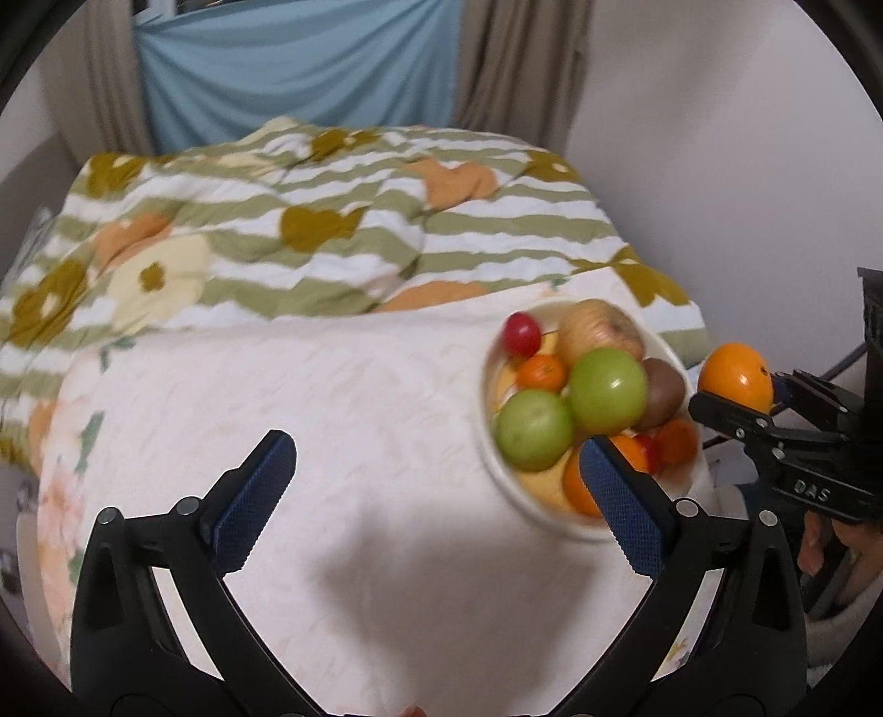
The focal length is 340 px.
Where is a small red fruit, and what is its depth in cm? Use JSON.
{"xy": [520, 334], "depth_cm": 23.3}
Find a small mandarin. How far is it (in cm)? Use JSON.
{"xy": [542, 372], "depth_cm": 22.9}
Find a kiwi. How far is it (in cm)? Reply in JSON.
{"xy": [663, 392], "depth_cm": 21.9}
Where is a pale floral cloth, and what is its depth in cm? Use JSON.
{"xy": [342, 442], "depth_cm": 22.3}
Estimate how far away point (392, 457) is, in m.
0.22
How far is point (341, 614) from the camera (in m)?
0.15
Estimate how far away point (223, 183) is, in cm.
64.9
